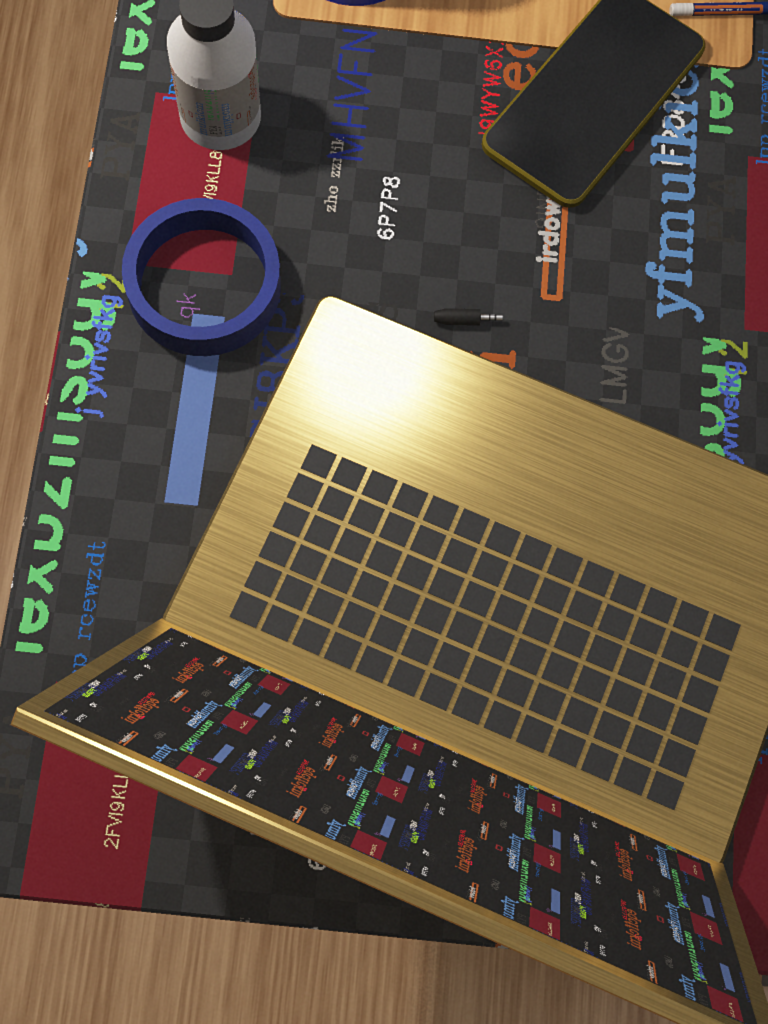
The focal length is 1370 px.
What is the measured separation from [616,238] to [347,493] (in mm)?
239

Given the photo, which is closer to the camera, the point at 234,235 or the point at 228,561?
the point at 228,561

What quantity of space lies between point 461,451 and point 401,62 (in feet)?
0.889

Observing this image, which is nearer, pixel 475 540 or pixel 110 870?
pixel 110 870

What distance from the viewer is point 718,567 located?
0.780 metres

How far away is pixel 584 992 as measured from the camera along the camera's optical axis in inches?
59.61

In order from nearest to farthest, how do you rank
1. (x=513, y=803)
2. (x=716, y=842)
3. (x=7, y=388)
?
(x=513, y=803) → (x=716, y=842) → (x=7, y=388)

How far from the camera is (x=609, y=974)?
53.8 cm

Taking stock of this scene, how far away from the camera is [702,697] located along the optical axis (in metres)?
0.756

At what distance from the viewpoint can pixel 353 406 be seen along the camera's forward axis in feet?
2.623

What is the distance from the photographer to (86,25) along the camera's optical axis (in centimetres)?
185.1

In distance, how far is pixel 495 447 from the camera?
795 mm

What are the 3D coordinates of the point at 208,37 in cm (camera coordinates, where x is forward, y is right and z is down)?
(76.8, -9.8, -26.5)

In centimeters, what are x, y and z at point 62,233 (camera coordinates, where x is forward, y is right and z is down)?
(175.9, -41.2, -35.6)

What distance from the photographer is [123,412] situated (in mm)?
805

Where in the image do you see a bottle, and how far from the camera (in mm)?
(215,73), 786 mm

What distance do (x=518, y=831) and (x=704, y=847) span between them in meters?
0.137

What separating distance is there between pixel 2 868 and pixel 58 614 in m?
0.139
